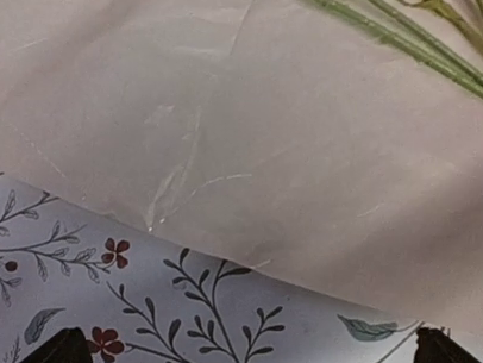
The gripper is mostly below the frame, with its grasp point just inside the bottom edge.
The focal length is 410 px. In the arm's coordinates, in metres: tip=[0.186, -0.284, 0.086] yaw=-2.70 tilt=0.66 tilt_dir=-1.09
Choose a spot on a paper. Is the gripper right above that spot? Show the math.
Paper: at (139, 79)
Spot straight below the gripper: (256, 306)
Gap right in the image ≈ -0.058 m
Gap up in the image ≈ 0.107 m
Image right, in the arm's axes = (cos(yaw), sin(yaw)) = (cos(-2.70), sin(-2.70)) = (-0.904, -0.427)
Image up, in the arm's axes = (-sin(yaw), cos(yaw)) = (0.427, -0.904)
Move = gap right × image right + gap up × image up = -0.058 × (-0.904, -0.427) + 0.107 × (0.427, -0.904) = (0.098, -0.072) m
Goal = tip + move = (0.186, -0.284) + (0.098, -0.072) = (0.284, -0.356) m
Length of the move = √(0.098² + (-0.072)²) = 0.122 m
Lined up (within 0.02 m)? 0.122 ≥ 0.02, so no
